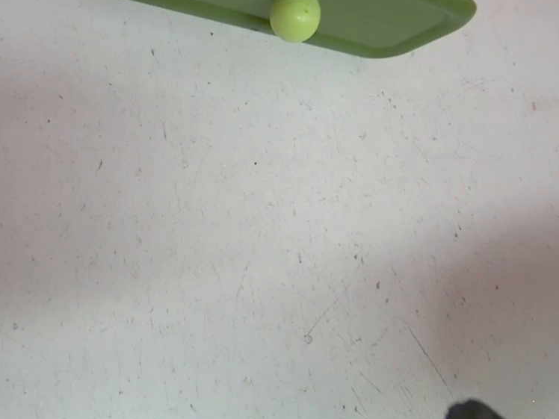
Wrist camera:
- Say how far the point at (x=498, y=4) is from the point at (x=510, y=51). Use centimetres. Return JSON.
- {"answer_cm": 3.7}
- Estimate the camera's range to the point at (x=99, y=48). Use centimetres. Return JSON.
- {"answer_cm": 21.2}
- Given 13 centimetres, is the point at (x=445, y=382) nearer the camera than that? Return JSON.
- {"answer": false}
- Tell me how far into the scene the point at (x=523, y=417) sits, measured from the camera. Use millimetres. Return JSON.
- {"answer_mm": 348}
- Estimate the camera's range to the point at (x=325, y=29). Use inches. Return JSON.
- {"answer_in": 10.5}
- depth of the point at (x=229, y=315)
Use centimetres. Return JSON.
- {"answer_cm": 23.6}
